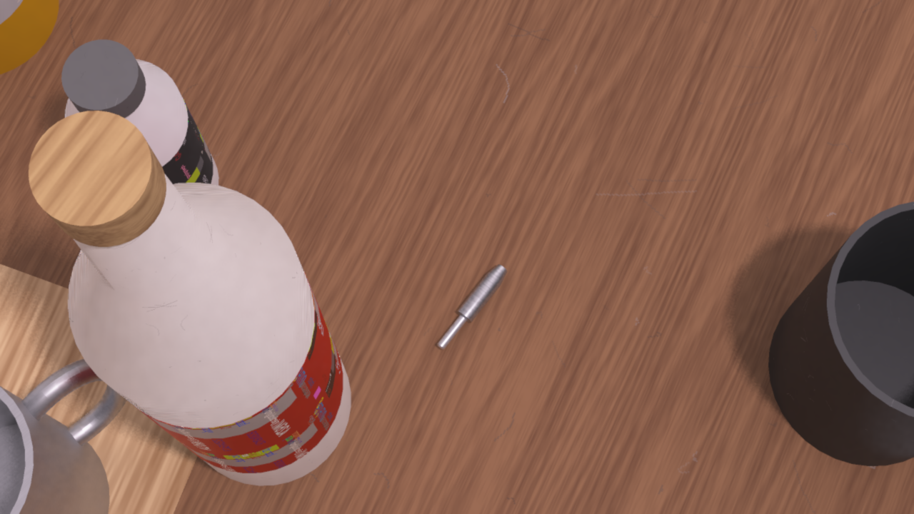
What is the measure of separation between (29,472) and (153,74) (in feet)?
0.551

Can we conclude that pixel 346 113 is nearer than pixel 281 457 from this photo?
No

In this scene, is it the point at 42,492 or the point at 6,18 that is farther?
the point at 6,18

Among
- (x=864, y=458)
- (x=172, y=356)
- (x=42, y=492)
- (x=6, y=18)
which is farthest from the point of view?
(x=6, y=18)

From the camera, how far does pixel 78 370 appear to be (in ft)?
1.750

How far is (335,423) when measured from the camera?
585mm

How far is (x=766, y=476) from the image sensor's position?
0.610m

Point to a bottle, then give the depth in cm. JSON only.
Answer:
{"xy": [192, 305], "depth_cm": 39.8}

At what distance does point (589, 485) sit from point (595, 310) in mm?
81

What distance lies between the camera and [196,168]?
610 millimetres

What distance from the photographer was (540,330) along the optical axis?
2.069 ft

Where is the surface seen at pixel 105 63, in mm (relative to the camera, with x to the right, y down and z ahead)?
(-138, -76, 537)

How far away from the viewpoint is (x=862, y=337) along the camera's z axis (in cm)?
62.4

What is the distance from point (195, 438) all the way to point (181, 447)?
0.427 feet

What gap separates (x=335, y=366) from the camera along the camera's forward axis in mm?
553

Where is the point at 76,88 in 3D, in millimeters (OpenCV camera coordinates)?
(-148, -65, 534)

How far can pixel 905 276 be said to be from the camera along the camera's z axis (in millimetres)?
614

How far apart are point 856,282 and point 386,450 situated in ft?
0.750
